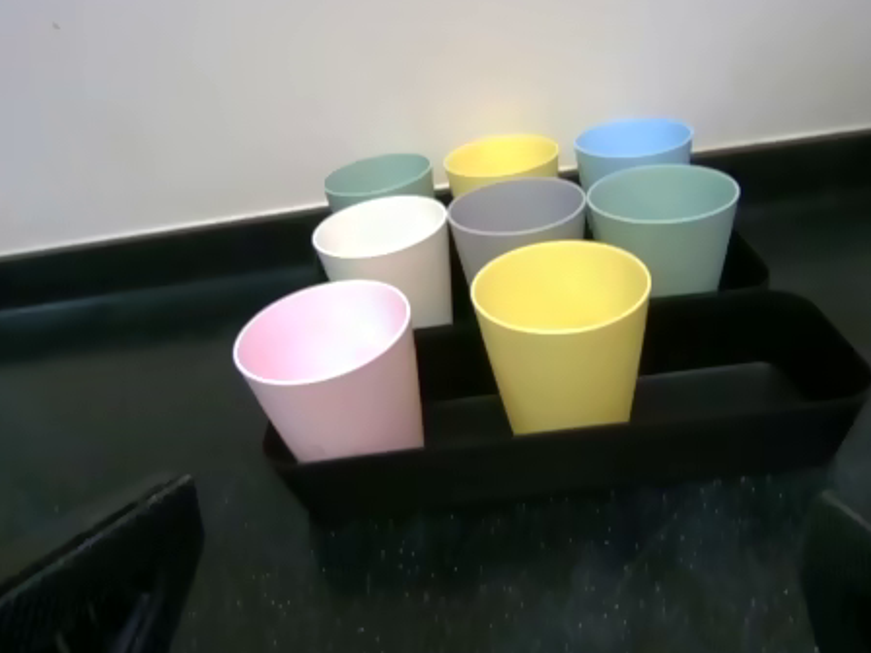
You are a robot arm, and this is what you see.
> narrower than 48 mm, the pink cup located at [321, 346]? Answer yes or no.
no
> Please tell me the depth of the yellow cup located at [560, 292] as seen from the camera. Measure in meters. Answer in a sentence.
Looking through the camera, the yellow cup located at [560, 292] is about 0.324 m away.
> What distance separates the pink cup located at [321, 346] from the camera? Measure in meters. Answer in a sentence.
The pink cup located at [321, 346] lies at roughly 0.313 m from the camera.
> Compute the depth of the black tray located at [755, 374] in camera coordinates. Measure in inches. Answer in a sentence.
The distance from the camera to the black tray located at [755, 374] is 13.7 in.
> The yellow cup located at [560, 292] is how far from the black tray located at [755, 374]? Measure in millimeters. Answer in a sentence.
Going straight from the black tray located at [755, 374] to the yellow cup located at [560, 292] covers 122 mm.
